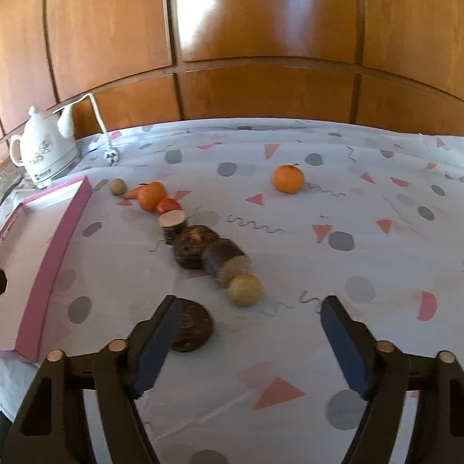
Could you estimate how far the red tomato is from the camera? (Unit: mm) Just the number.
258
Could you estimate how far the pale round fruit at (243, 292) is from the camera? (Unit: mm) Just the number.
180
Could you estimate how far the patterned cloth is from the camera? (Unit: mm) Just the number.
253
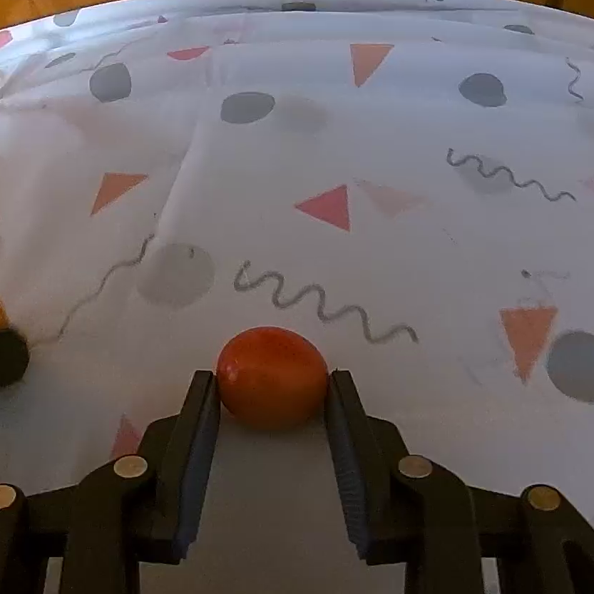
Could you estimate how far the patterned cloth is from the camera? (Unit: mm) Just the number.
158
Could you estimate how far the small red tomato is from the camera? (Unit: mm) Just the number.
110
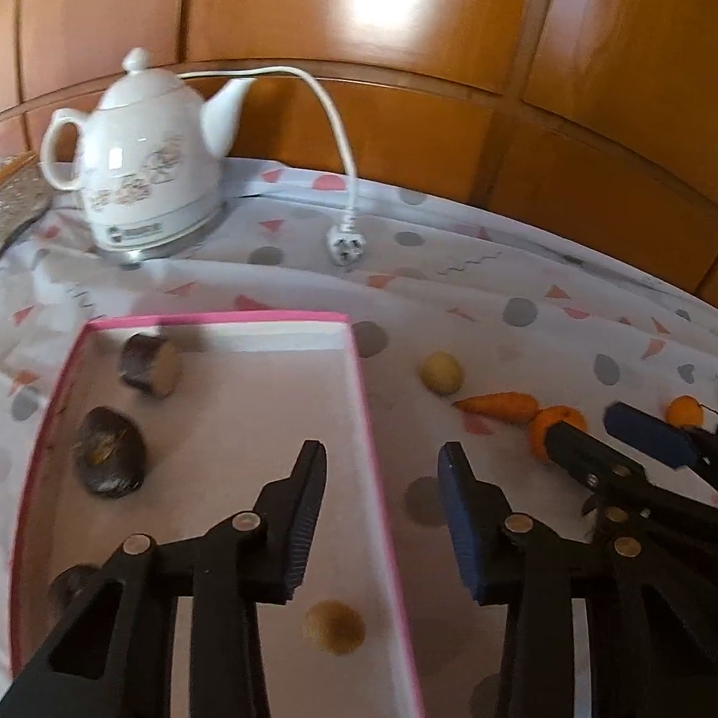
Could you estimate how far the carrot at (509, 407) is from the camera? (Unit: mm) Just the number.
231
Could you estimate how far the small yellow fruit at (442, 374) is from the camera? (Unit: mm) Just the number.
233
